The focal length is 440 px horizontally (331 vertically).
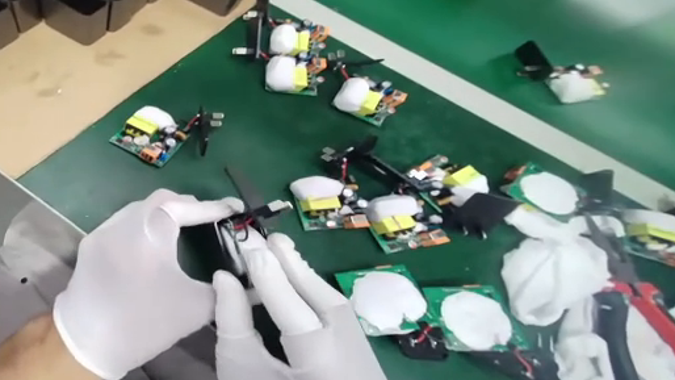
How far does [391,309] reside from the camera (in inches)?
14.46

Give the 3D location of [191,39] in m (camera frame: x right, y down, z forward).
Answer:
(-0.121, -0.180, 0.375)

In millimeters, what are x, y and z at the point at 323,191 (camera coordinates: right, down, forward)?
(-11, 2, 374)

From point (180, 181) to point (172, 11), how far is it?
223mm

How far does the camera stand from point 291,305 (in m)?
0.259

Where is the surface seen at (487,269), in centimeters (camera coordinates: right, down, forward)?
(10.2, 7.5, 44.9)

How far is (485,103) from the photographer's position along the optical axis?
51.4 centimetres

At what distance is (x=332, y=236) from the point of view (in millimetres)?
395

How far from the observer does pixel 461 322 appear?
396 millimetres

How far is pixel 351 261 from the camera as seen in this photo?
1.304 ft

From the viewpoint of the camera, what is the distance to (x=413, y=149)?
457mm

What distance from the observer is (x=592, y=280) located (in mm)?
471

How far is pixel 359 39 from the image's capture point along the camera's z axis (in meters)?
0.470

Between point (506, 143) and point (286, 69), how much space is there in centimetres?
24.2

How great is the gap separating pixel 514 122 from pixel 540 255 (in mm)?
163
